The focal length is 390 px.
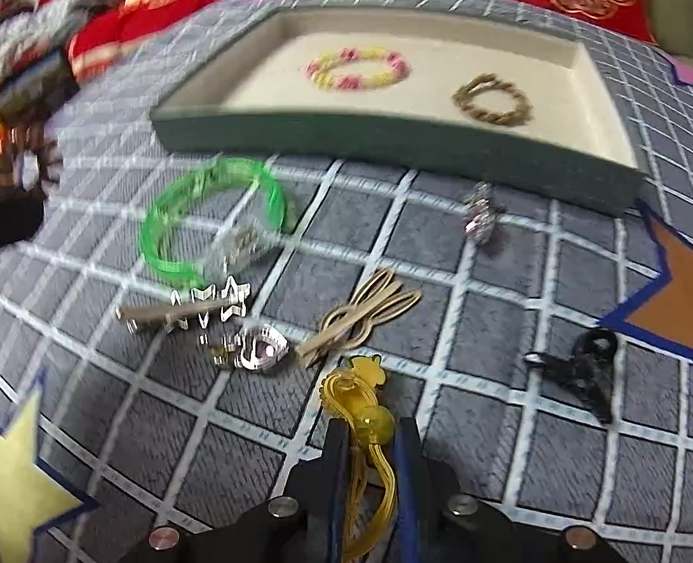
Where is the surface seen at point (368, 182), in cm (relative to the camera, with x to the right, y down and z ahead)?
(1.1, -5.1, 19.7)

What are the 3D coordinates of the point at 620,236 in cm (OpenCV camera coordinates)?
(14.3, -2.9, 16.8)

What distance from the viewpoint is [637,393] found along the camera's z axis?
12.4 cm

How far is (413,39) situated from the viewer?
12.04 inches

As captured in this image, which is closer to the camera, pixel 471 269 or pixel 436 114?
pixel 471 269

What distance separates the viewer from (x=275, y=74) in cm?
28.0

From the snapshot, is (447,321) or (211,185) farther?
(211,185)

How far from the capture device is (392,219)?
0.183 meters

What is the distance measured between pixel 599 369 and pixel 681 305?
85 millimetres

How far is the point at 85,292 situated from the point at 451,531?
0.208m

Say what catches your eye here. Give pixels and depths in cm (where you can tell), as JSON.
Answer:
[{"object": "heart pendant", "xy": [262, 349], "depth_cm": 15.0}, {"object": "beige clip", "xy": [361, 317], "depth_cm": 15.5}, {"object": "yellow hair tie", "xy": [364, 409]}, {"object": "green bangle", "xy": [208, 218]}, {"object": "silver star clip", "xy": [189, 307], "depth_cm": 16.1}]

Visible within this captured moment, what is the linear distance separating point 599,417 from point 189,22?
624 millimetres

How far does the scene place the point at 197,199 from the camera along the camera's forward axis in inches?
8.13

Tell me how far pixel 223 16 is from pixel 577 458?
59.5cm

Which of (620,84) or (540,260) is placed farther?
(620,84)

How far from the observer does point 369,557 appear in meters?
0.104

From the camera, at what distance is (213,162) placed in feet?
0.732

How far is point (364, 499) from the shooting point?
0.112 metres
